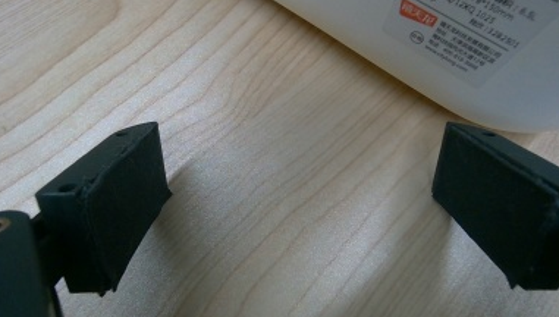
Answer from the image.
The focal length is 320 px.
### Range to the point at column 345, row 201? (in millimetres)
From the viewpoint of this photo, the point at column 345, row 201 is 98 millimeters away.

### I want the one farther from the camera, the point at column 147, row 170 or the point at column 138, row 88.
As for the point at column 147, row 170 and the point at column 138, row 88, the farther away is the point at column 138, row 88.

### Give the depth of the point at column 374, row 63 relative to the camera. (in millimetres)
The depth of the point at column 374, row 63 is 110 millimeters.

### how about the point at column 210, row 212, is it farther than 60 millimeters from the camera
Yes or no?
yes

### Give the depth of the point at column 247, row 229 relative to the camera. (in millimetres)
The point at column 247, row 229 lies at roughly 95 millimeters from the camera.

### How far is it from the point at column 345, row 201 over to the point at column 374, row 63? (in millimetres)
As the crow flies, the point at column 345, row 201 to the point at column 374, row 63 is 50 millimeters.

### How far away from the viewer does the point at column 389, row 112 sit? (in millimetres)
From where the picture was taken, the point at column 389, row 112 is about 110 millimeters away.

